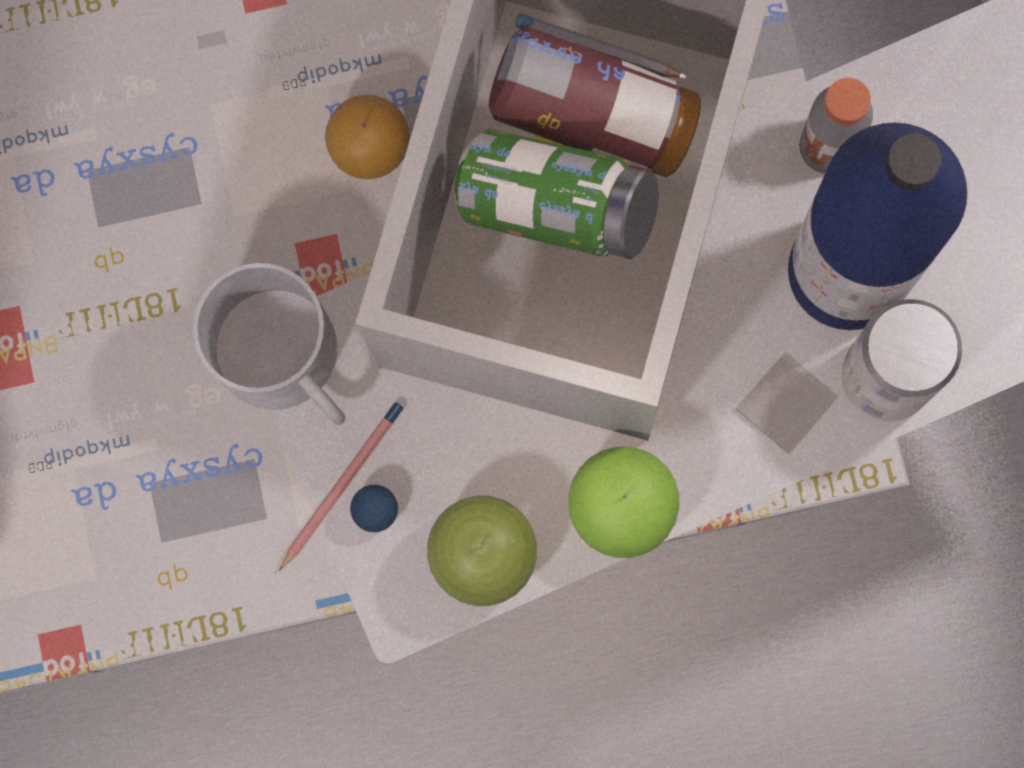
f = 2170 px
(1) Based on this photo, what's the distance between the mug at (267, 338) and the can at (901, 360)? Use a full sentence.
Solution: The 3D distance between the mug at (267, 338) and the can at (901, 360) comes to 0.45 m.
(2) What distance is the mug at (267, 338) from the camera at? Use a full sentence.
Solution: The mug at (267, 338) appears at a camera distance of 1.56 m.
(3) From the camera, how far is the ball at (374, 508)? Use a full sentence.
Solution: From the lens, the ball at (374, 508) is about 1.51 m away.
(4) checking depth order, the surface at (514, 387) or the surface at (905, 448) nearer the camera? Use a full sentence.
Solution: In the depth comparison of the surface at (514, 387) and the surface at (905, 448), the closer one is the surface at (514, 387).
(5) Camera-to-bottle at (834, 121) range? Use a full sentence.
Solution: The range from the camera to the bottle at (834, 121) is 1.47 m.
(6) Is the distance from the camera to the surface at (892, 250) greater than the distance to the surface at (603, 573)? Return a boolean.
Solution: False
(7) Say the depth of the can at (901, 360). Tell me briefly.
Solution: The depth of the can at (901, 360) is 1.43 m.
